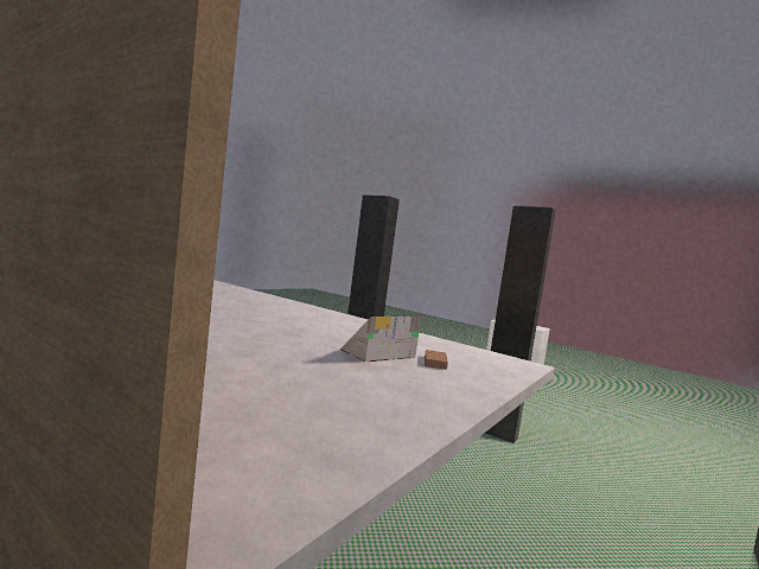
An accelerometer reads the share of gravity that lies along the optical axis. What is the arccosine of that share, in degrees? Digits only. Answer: 85
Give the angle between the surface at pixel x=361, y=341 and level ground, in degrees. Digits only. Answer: 90
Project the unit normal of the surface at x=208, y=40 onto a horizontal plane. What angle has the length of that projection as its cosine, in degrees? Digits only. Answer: 0
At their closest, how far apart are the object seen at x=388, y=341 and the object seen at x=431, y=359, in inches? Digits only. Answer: 0.8
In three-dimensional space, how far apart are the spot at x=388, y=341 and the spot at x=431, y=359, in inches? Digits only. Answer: 3.7
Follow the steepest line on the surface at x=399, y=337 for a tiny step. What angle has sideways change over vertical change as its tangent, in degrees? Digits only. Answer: 0
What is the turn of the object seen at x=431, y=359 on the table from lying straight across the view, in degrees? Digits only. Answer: 84
